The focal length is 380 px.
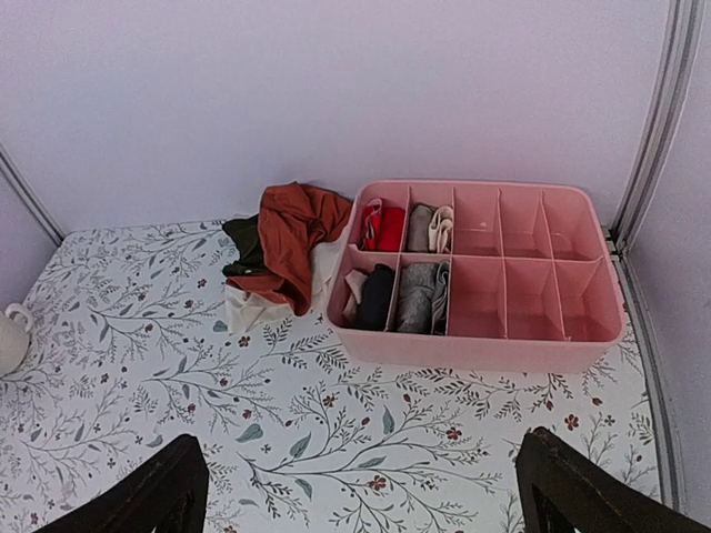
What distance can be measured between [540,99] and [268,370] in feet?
1.524

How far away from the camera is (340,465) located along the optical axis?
0.344 m

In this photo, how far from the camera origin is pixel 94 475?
1.153 feet

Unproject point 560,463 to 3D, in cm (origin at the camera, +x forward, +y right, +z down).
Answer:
(7.1, 4.8, 4.7)

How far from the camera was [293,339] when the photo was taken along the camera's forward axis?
0.456 m

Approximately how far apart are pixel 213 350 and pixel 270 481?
191mm

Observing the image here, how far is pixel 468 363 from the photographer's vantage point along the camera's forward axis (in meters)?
0.374

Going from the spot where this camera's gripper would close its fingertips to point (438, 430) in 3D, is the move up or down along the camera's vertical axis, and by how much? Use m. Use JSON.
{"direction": "down", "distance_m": 0.117}

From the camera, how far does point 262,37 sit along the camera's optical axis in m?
0.390

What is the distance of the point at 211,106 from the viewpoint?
47.2cm

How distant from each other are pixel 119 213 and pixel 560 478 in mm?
818

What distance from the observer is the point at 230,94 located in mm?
455

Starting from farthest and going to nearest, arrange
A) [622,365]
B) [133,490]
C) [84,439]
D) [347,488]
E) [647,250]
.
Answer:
[647,250]
[84,439]
[622,365]
[347,488]
[133,490]

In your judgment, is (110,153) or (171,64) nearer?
(171,64)

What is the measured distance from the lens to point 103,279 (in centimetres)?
59.7

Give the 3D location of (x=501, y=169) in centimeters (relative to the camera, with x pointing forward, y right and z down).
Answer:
(47.8, 19.5, -12.8)

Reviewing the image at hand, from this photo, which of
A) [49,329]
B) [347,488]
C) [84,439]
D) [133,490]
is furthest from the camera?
[49,329]

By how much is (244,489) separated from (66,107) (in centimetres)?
65.6

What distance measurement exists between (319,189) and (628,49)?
0.456m

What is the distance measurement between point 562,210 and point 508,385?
9.25 inches

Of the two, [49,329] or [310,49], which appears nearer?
[310,49]

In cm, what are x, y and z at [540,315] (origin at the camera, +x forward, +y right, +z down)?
(40.1, 21.1, 6.0)

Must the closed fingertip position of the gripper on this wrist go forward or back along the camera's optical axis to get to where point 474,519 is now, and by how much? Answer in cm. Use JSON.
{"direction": "forward", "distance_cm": 19.3}

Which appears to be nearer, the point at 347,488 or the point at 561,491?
the point at 561,491

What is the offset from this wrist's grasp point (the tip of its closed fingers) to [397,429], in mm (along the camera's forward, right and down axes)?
(268, 39, 117)

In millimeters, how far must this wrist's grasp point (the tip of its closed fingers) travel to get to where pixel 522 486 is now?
50

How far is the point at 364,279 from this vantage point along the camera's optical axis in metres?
0.442
